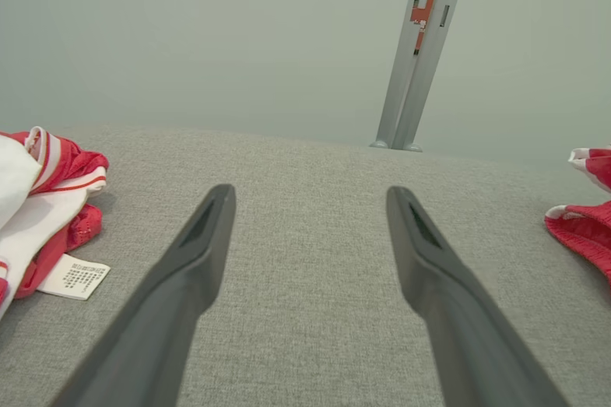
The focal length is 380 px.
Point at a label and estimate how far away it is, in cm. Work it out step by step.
Position in the image: (75, 276)
Opposite edges: (68, 297), (79, 259)
Span in pixels = √((79 - 68)² + (297 - 259)²) = 40 px
True span ≈ 2.4 cm
Depth = focal length × true span / span in pixels = 380 × 2.4 / 40 = 22.8 cm
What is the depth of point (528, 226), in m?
0.323
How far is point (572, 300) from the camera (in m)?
0.252
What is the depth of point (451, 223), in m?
0.313
